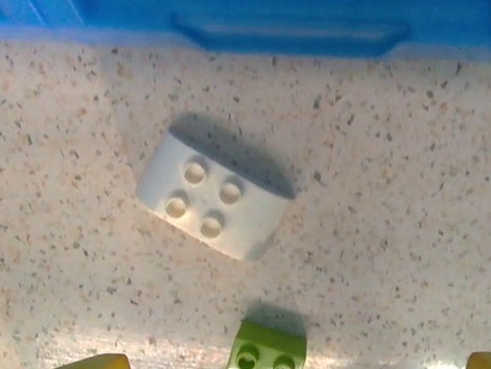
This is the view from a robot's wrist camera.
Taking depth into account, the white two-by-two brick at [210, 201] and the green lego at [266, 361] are 0.07 metres apart.
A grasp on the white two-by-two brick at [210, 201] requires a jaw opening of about 0.03 metres.
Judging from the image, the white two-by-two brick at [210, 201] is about 0.06 metres long.
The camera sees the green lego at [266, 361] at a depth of 0.20 metres.
